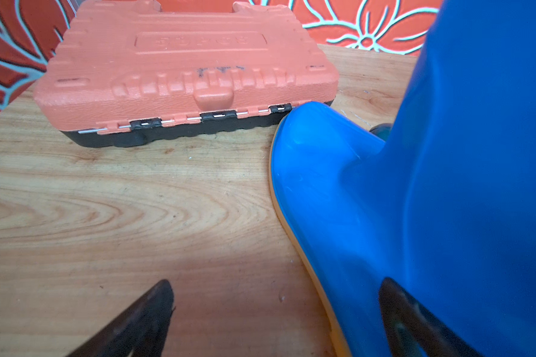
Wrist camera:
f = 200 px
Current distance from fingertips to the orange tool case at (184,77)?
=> Distance from the claw tips to the orange tool case at (184,77) is estimated at 18.3cm.
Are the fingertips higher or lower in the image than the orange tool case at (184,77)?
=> In the image, the fingertips appear lower than the orange tool case at (184,77).
